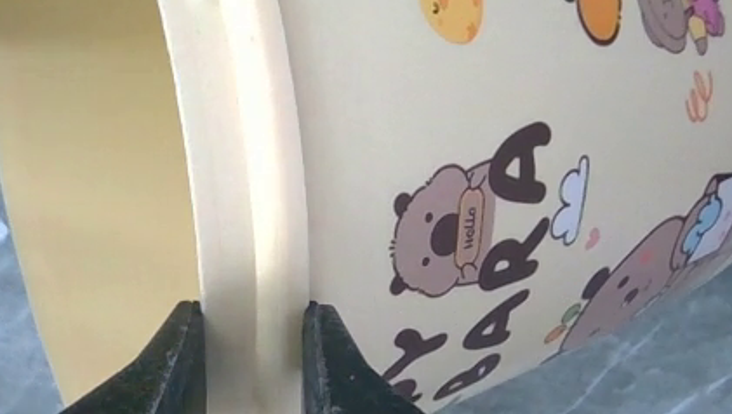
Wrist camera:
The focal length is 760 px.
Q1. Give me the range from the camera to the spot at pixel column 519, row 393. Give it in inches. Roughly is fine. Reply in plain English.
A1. From where the picture was taken, the spot at pixel column 519, row 393 is about 17 inches away.

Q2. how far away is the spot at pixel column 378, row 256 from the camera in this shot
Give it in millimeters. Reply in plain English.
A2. The z-distance from the camera to the spot at pixel column 378, row 256 is 145 millimeters.

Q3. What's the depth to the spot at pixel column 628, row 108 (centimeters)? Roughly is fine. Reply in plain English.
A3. The spot at pixel column 628, row 108 has a depth from the camera of 18 centimeters.

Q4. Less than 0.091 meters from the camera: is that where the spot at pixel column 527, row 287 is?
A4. no

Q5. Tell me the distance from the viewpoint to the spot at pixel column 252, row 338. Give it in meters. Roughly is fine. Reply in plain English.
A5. The spot at pixel column 252, row 338 has a depth from the camera of 0.14 meters.

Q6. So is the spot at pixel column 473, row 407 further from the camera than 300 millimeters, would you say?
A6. yes

